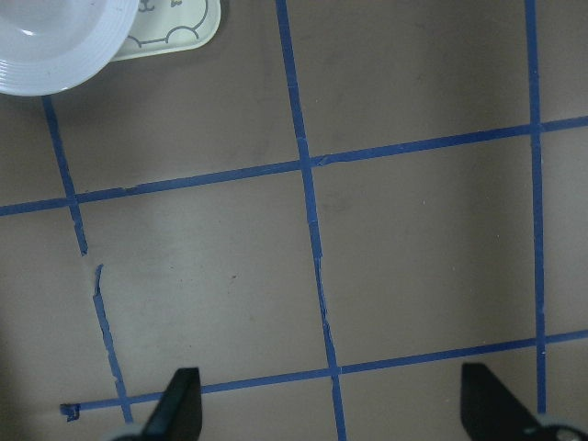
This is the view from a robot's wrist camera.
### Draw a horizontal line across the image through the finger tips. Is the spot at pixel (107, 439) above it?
no

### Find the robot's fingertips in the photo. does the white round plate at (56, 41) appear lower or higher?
higher

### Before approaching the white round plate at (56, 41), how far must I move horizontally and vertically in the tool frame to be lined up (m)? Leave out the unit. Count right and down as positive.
-0.244, -0.207

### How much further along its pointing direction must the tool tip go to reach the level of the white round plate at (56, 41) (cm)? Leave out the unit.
26.9

